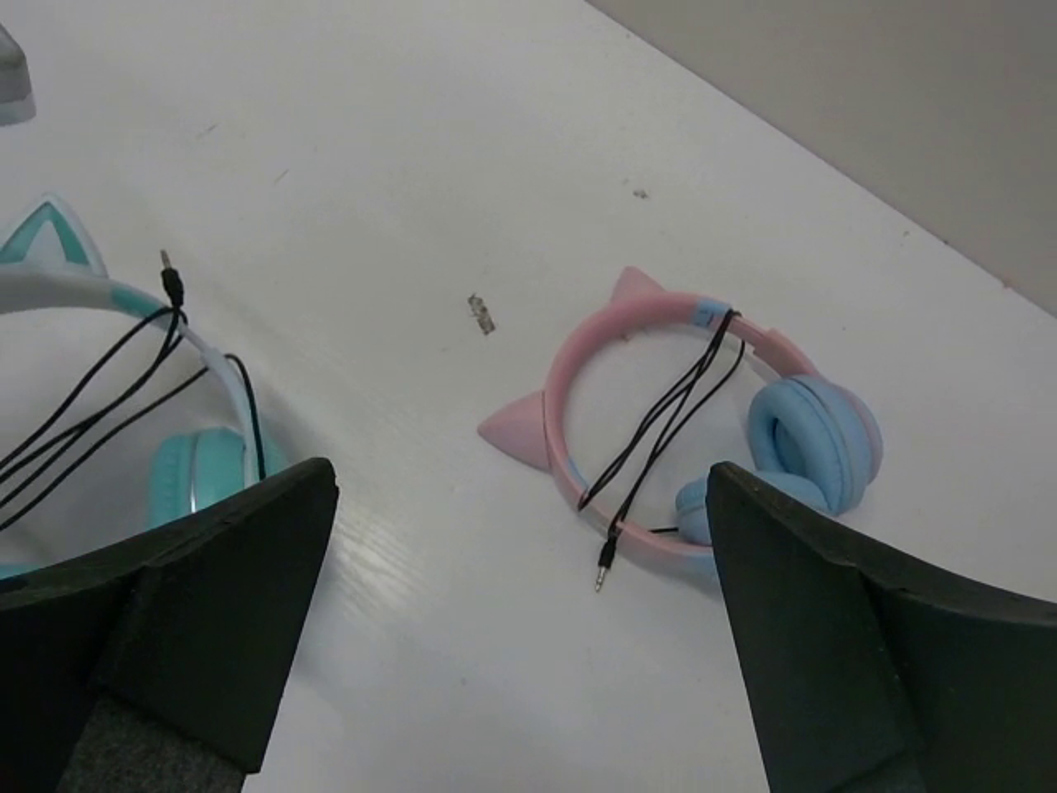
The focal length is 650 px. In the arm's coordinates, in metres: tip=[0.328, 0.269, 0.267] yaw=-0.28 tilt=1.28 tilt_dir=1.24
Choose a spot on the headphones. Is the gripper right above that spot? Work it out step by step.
Headphones: pixel (53, 268)
Going straight down, the gripper lands at: (469, 594)
Gap right in the picture ~ -0.204 m
Gap up in the picture ~ 0.128 m
Picture right, in the arm's axes = (cos(yaw), sin(yaw)) = (cos(-0.28), sin(-0.28)) = (0.961, -0.276)
Picture up, in the arm's axes = (-sin(yaw), cos(yaw)) = (0.276, 0.961)
Move = gap right * picture right + gap up * picture up = -0.204 * (0.961, -0.276) + 0.128 * (0.276, 0.961) = (-0.161, 0.179) m
Target = tip + move = (0.328, 0.269) + (-0.161, 0.179) = (0.167, 0.448) m
Length of the move = sqrt((-0.161)**2 + 0.179**2) = 0.241 m
Lined up (within 0.02 m)? 0.241 >= 0.02, so no
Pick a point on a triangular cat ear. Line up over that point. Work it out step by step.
Triangular cat ear: pixel (512, 428)
Going straight down, the gripper lands at: (469, 594)
Gap right in the picture ~ 0.021 m
Gap up in the picture ~ 0.098 m
Picture right, in the arm's axes = (cos(yaw), sin(yaw)) = (cos(-0.28), sin(-0.28)) = (0.961, -0.276)
Picture up, in the arm's axes = (-sin(yaw), cos(yaw)) = (0.276, 0.961)
Move = gap right * picture right + gap up * picture up = 0.021 * (0.961, -0.276) + 0.098 * (0.276, 0.961) = (0.047, 0.088) m
Target = tip + move = (0.328, 0.269) + (0.047, 0.088) = (0.375, 0.357) m
Length of the move = sqrt(0.047**2 + 0.088**2) = 0.100 m
Lined up before moving (within 0.02 m)? 0.100 >= 0.02, so no
